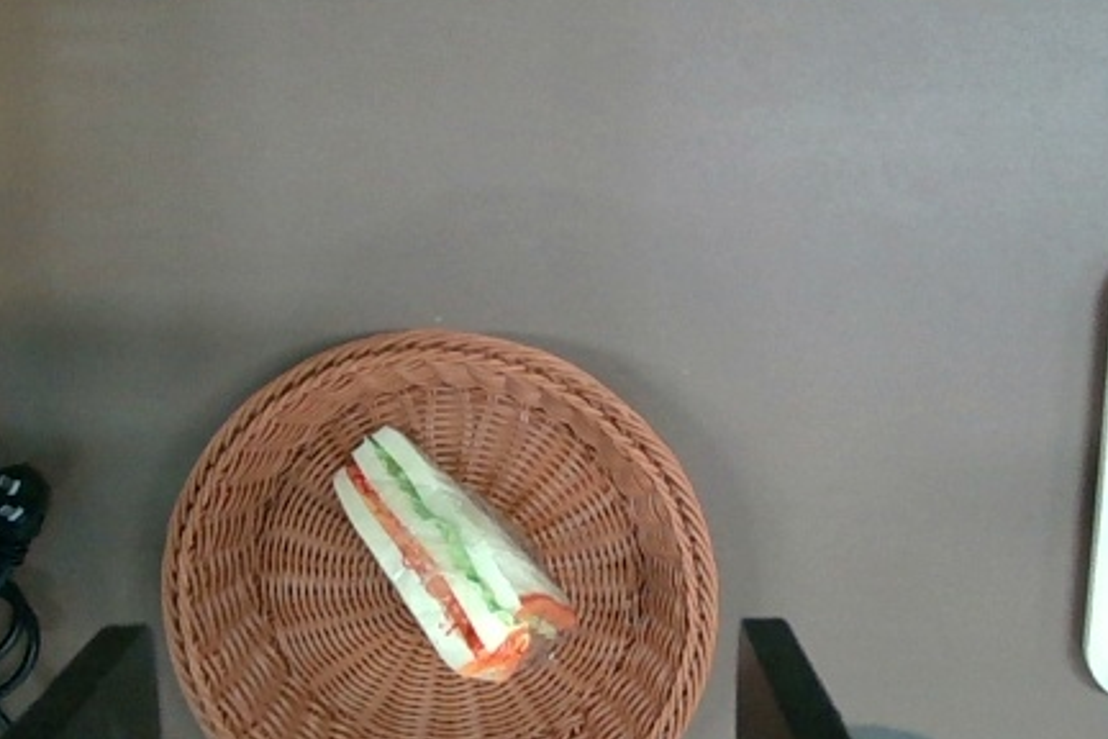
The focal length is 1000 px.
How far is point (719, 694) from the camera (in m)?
0.578
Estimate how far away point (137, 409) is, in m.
0.564
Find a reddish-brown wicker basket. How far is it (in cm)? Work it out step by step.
Pixel: (316, 686)
Edges: (165, 595), (714, 595)
Size in the image = 714 - 165 = 549 px
Real size ~ 28.7 cm
Distance = focal length * real size / size in the image = 1000 * 28.7 / 549 = 52.3 cm
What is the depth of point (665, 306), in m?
0.554
